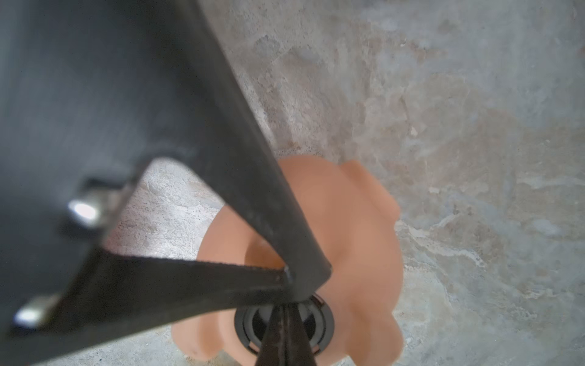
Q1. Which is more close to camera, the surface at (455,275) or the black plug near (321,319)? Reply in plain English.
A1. The black plug near (321,319) is the nearer one.

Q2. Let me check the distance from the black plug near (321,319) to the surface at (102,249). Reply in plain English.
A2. About 8.5cm.

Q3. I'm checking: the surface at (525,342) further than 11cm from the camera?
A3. yes

